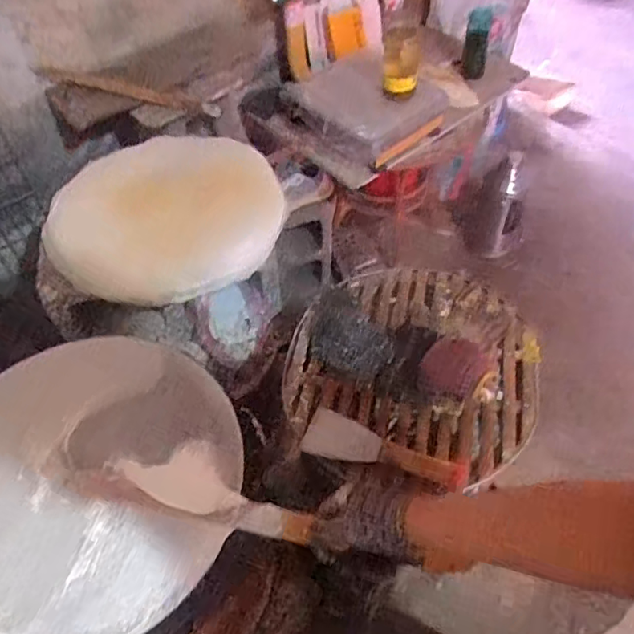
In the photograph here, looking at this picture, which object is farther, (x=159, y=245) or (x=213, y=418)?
(x=159, y=245)

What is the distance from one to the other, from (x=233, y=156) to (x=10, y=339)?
3.163 feet

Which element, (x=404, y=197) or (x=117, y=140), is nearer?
(x=117, y=140)

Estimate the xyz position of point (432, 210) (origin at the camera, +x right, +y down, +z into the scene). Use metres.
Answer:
(0.375, -0.344, 1.811)

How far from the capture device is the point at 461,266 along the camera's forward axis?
2001mm

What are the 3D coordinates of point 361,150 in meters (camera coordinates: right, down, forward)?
(0.109, -0.406, 1.364)

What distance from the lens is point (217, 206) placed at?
3.082 feet

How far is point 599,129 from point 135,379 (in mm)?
2135

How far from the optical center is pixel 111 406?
0.70m

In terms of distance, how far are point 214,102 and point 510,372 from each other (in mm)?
837

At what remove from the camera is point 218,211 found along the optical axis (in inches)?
36.82

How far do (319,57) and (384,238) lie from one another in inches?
23.86

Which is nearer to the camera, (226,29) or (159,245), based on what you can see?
(159,245)

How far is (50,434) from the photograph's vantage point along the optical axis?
0.67 meters

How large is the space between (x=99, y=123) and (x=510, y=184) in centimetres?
117.7

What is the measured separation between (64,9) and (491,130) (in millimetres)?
1337

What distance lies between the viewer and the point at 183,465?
0.67 metres

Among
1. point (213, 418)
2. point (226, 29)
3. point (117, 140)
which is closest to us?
point (213, 418)

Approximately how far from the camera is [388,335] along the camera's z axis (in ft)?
2.84

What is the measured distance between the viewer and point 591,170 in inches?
82.43

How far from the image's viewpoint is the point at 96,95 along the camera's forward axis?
117.3 cm

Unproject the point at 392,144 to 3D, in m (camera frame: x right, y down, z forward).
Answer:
(0.180, -0.413, 1.342)

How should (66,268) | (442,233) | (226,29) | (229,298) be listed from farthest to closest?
1. (442,233)
2. (226,29)
3. (229,298)
4. (66,268)
